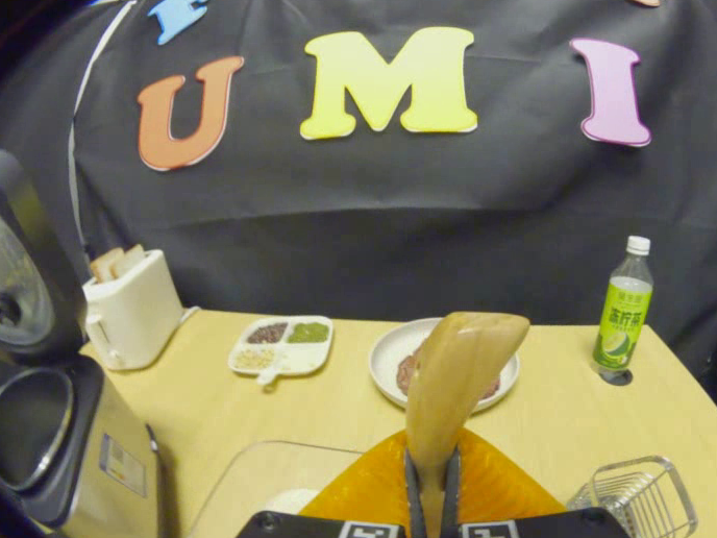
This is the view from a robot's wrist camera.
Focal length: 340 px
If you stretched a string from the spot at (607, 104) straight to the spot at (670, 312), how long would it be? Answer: 22.4 in
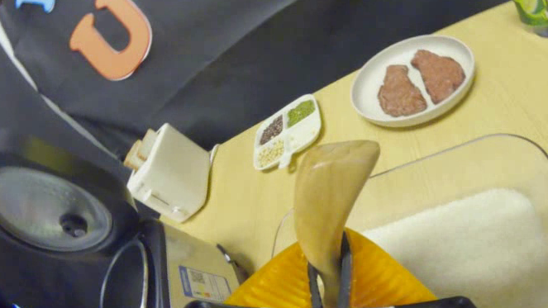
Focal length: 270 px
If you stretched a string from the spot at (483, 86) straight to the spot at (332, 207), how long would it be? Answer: 12.3 in
